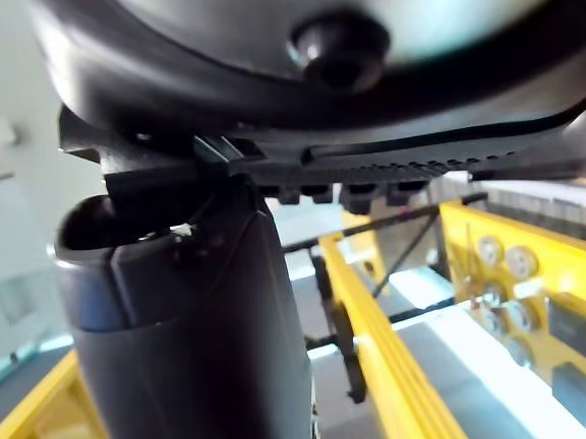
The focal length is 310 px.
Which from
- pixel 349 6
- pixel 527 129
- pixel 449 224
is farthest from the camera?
pixel 449 224

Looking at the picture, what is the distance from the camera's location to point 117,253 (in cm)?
5.2

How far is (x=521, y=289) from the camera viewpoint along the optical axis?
80.8 cm

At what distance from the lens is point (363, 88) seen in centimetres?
5.5

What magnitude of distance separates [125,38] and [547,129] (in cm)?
8.9

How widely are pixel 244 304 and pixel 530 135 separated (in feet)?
0.252

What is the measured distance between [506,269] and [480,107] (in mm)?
1009

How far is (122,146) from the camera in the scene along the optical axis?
6.9 cm

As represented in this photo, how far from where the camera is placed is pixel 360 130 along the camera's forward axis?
0.062 metres

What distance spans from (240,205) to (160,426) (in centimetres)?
4.6

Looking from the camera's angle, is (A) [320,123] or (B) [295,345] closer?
(A) [320,123]

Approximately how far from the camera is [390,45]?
0.051 m

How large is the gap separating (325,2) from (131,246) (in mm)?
50

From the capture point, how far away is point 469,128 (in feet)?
0.218

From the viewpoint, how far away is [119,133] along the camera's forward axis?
68 mm

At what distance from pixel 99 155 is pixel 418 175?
0.084 metres

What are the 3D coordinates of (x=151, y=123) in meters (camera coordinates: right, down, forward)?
(-0.028, -0.019, 0.064)

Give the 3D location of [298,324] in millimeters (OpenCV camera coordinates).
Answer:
(2, 32, 91)

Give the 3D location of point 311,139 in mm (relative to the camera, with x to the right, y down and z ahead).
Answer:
(4, -17, 66)

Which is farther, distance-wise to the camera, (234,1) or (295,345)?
(295,345)

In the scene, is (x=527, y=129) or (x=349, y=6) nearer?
(x=349, y=6)

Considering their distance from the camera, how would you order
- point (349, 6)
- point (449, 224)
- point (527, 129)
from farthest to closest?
point (449, 224) → point (527, 129) → point (349, 6)

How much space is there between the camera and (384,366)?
41.0cm
